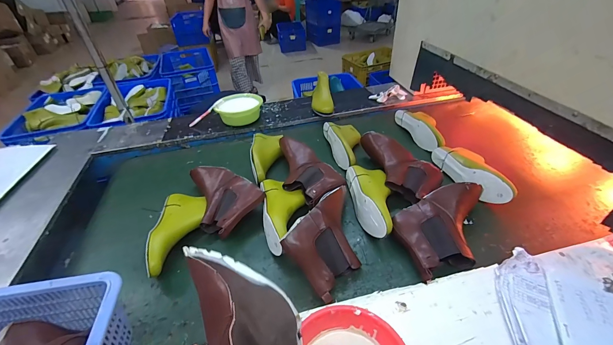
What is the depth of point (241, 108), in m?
1.102
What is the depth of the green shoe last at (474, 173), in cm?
81.6
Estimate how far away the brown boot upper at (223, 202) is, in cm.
77.0
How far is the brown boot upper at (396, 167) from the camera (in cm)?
84.5
